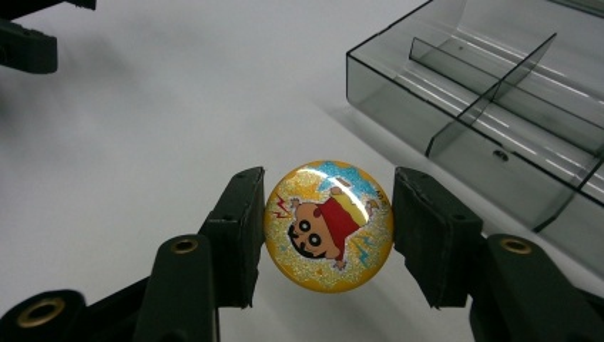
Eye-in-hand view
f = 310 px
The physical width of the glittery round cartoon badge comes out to 1.5 in.
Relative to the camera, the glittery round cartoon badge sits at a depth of 3.5 in.
